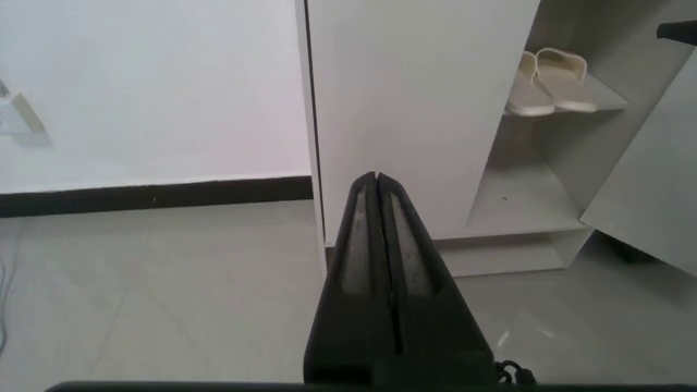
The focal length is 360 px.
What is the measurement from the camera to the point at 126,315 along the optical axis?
1.735 feet

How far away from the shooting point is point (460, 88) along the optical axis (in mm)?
337

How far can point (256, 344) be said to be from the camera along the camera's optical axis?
0.501m

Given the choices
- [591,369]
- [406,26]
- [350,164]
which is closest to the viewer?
[406,26]

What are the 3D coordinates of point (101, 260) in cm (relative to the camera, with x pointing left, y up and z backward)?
(40.7, -10.2, -59.1)

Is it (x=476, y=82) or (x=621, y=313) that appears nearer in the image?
(x=476, y=82)

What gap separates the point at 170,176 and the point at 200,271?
7.06 inches

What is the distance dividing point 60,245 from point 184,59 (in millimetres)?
400

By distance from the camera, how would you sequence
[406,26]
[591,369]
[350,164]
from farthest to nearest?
[591,369] > [350,164] > [406,26]

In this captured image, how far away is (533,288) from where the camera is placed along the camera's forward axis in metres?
0.571

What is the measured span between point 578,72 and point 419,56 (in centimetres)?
29.1

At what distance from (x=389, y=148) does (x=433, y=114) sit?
5.7 centimetres

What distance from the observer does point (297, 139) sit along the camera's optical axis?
0.598 m

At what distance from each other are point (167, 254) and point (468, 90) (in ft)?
1.741

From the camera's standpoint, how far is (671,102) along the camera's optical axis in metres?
0.363

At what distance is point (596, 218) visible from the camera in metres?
0.481

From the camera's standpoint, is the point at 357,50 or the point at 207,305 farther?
the point at 207,305

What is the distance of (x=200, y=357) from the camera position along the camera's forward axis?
0.488 m

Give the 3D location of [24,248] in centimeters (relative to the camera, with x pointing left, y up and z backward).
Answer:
(55.0, -8.4, -60.5)

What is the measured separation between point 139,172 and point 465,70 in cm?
55.2

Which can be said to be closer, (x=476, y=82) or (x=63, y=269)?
(x=476, y=82)

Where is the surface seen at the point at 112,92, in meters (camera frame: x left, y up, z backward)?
(0.343, 0.160, -0.521)

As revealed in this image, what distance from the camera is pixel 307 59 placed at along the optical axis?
0.998 ft
